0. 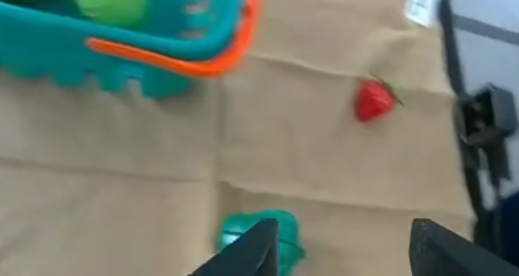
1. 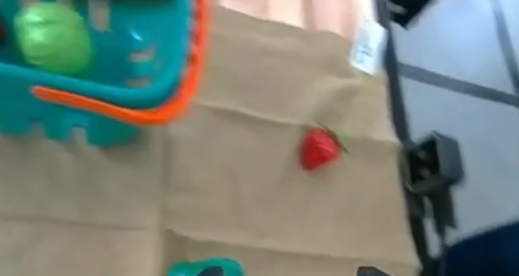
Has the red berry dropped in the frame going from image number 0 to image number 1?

yes

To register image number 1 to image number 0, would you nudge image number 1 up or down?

up

